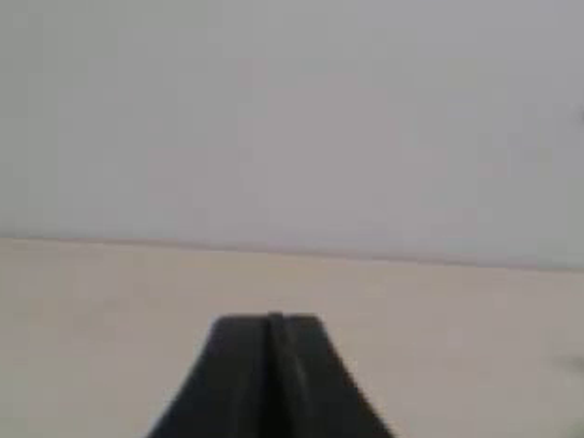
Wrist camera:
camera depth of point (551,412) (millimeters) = 547
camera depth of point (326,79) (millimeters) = 679
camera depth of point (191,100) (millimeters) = 695
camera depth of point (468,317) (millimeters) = 649
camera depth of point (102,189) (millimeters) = 737
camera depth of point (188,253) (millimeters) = 727
